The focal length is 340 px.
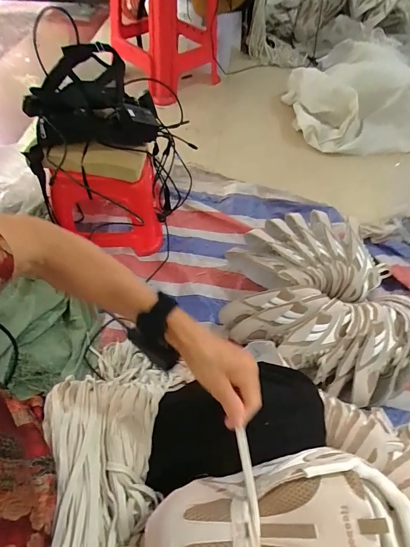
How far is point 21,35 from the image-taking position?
5.975ft

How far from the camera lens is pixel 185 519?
1.069 feet

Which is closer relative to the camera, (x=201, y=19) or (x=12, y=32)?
(x=201, y=19)

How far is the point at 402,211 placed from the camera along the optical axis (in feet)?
3.718

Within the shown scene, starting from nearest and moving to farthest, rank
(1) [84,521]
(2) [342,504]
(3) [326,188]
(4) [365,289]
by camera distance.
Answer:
(2) [342,504]
(1) [84,521]
(4) [365,289]
(3) [326,188]

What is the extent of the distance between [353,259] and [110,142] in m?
0.677

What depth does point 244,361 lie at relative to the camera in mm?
357

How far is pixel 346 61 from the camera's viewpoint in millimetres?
1432

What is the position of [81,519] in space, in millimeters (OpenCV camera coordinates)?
(-126, 250, 351)

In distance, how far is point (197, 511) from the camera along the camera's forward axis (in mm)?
331

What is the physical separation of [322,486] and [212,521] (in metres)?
0.106

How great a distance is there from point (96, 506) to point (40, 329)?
0.505 metres

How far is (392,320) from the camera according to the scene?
0.763m

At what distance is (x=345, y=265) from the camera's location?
0.861m

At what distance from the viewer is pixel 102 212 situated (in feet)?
2.974

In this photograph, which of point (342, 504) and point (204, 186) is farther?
point (204, 186)

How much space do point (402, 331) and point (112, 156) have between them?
77.0 cm

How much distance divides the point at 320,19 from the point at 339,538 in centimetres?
208.0

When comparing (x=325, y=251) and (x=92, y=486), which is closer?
(x=92, y=486)

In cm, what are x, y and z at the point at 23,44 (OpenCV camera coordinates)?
(-97.1, -122.2, 184.3)

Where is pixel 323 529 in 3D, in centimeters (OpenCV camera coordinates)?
(10.5, 22.6, 30.4)

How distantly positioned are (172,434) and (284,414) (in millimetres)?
280

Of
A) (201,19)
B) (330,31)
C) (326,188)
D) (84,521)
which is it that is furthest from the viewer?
(330,31)
